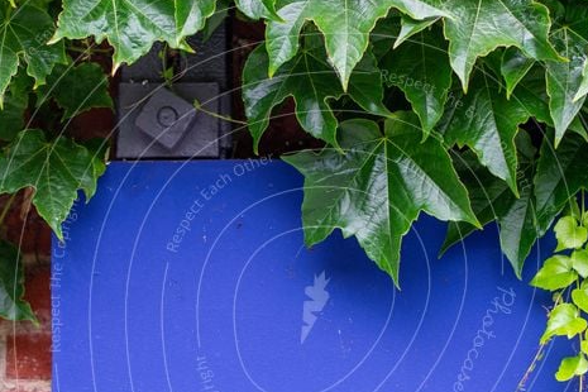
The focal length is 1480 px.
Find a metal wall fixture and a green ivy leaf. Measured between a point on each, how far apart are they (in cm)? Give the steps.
Metal wall fixture: at (176, 103), depth ≈ 186.0 cm
Green ivy leaf: at (379, 186), depth ≈ 178.4 cm
Offset across the image ≈ 27.7 cm
Depth offset = 186.0 - 178.4 = 7.6 cm
Distance = √(offset across the image² + depth offset²) = √(27.7² + 7.6²) = 28.7 cm
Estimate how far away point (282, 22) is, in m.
1.66
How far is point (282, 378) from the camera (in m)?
1.88
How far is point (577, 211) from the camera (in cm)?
181.5
